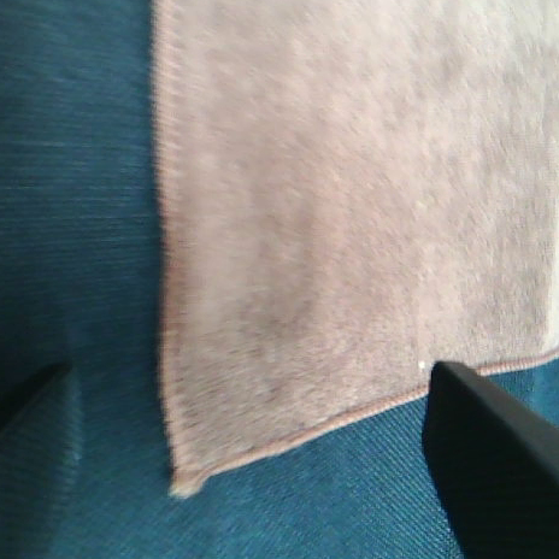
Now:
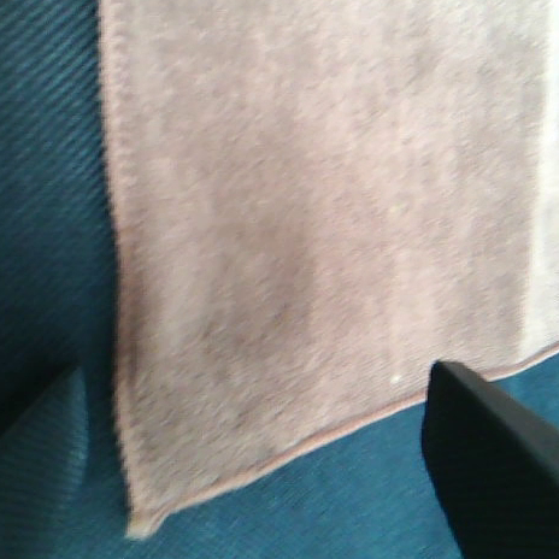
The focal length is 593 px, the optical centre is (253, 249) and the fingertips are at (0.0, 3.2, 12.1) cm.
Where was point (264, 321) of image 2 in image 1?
[297, 305]
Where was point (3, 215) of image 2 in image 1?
[65, 201]
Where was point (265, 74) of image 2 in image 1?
[302, 79]
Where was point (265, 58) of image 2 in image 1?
[303, 64]
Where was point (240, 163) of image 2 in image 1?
[277, 159]
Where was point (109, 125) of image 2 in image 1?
[159, 124]
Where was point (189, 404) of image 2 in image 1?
[226, 377]
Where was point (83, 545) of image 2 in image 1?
[133, 504]
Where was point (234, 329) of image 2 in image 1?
[268, 311]
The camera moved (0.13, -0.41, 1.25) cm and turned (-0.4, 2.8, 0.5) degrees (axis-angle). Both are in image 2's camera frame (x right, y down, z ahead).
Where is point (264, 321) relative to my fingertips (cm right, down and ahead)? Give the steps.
Match in image 1: (297, 305)
Lens distortion: small
With the camera's turn undone = (297, 305) rotated by (0.4, -2.8, -0.5) degrees = (268, 300)
Shift in y = 300 - 321 = -21 px
Pixels from centre = 300 - 249 = 51 px
Depth = (focal length * move down - pixels from centre * move ahead) / shift = (593 * (-0.41) - 51 * 1.25) / (-21) = (-243.13 - 63.75) / (-21) = -306.88 / (-21) = 14.6 cm
Right of the camera = (x - centre x) * depth / focal length = (264 - 253) * 14.6 / 593 = 0.3 cm
Down from the camera = (y - centre y) * depth / focal length = (321 - 249) * 14.6 / 593 = 1.8 cm
Offset = (right, down, depth) - fingertips = (0.3, 1.8, 14.6) - (0.0, 3.2, 12.1) = (0.3, -1.4, 2.5) cm
Would closing now pinch that exact spot? no
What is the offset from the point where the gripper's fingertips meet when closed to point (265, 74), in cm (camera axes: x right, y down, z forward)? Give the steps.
Match in image 1: (302, 79)
Lens distortion: small
With the camera's turn undone = (302, 79) rotated by (0.4, -2.8, -0.5) degrees = (271, 75)
Shift in x = 271 - 265 = 6 px, too small to triangulate
Estimated depth: about 13.9 cm
Right of the camera = (x - centre x) * depth / focal length = (265 - 253) * 13.9 / 593 = 0.3 cm
Down from the camera = (y - centre y) * depth / focal length = (74 - 249) * 13.9 / 593 = -4.1 cm
Offset = (right, down, depth) - fingertips = (0.3, -4.1, 13.9) - (0.0, 3.2, 12.1) = (0.3, -7.3, 1.8) cm
Would closing now pinch that exact spot? no
